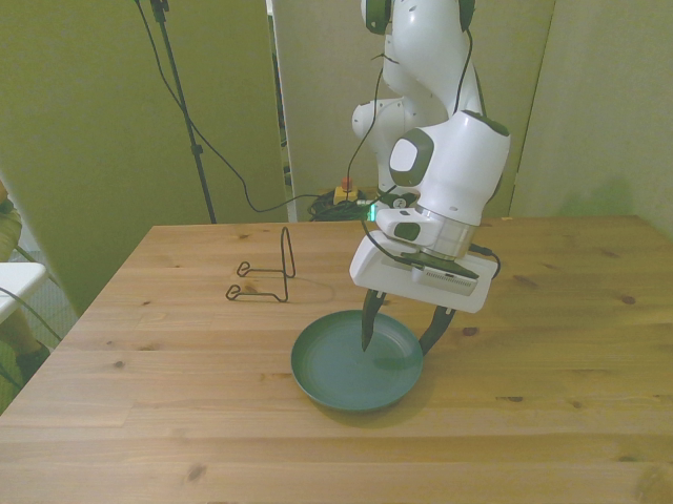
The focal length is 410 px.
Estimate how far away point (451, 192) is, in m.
0.50
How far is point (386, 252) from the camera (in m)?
0.53
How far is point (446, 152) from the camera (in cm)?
50.0
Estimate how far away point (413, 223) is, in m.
0.52
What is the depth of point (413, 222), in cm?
51.7
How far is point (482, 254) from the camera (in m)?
0.57
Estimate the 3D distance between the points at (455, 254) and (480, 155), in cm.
12.4
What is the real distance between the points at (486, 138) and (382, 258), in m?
0.19
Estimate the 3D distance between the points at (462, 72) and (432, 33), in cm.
7.6
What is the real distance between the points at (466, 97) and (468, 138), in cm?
20.5
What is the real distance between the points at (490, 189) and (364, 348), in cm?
27.5
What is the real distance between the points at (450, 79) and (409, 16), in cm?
11.3
